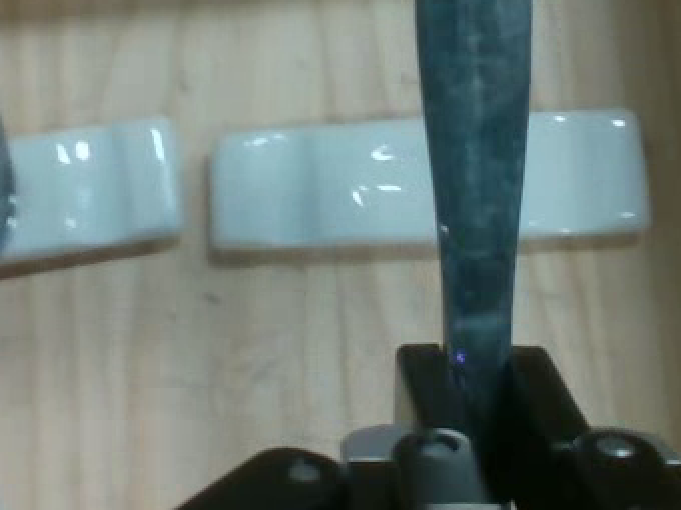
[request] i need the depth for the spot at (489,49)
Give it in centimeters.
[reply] I'd estimate 16.4 cm.
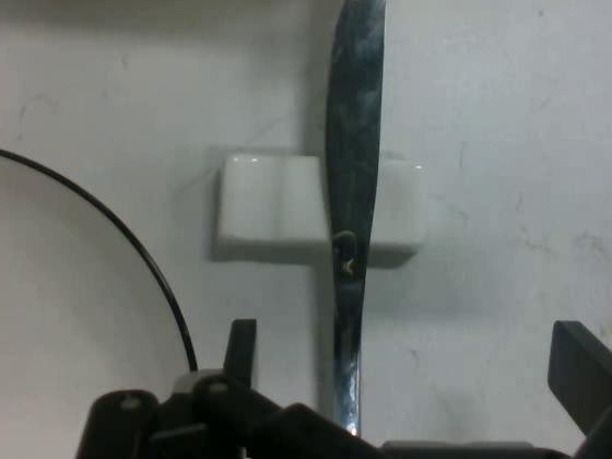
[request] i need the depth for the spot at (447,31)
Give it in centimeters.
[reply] I'd estimate 26.8 cm.
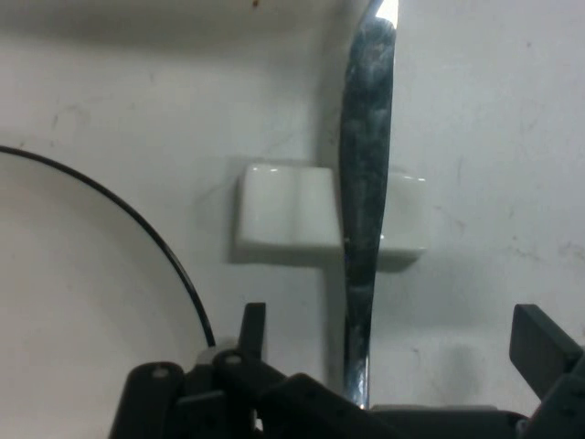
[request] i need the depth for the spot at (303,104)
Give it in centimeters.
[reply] I'd estimate 23.9 cm.
